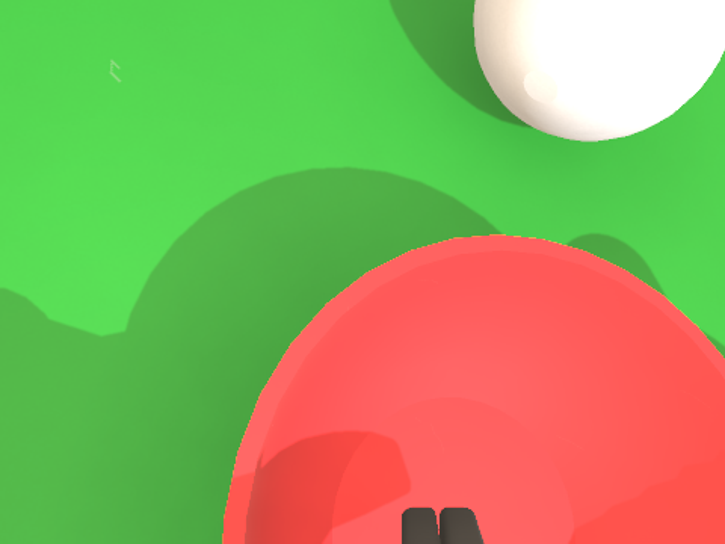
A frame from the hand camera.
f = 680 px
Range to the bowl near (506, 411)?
5.8 inches

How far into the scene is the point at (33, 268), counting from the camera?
5.2 inches

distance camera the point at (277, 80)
6.4 inches

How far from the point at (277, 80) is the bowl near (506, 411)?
3.7 inches

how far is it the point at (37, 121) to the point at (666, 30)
5.1 inches

